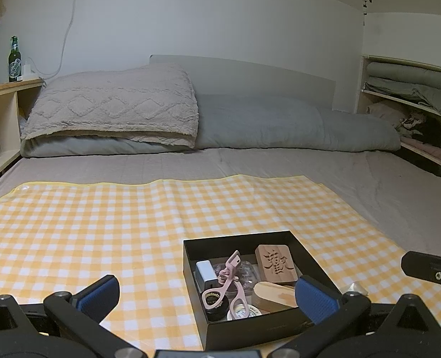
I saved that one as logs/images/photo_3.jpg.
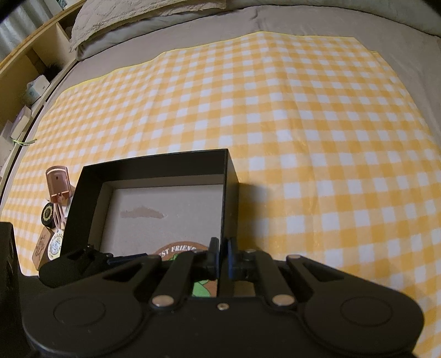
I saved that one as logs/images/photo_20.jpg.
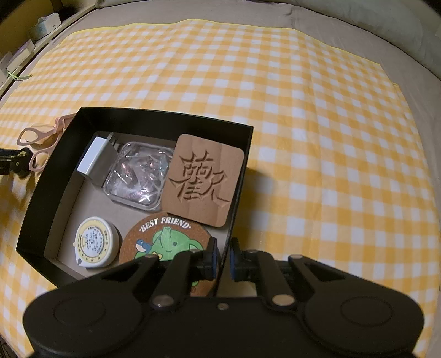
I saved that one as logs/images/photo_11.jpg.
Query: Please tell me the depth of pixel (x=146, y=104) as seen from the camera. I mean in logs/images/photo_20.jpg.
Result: 35.7 centimeters
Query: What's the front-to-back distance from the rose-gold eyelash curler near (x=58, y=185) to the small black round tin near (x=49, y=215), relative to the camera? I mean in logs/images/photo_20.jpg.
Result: 3.7 centimeters
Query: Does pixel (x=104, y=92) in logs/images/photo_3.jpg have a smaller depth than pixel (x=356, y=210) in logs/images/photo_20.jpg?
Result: No
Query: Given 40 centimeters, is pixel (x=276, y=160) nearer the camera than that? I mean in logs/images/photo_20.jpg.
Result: Yes
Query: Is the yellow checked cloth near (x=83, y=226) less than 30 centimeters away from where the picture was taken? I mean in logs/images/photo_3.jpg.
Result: No
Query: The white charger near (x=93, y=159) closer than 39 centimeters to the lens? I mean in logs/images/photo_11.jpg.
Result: Yes
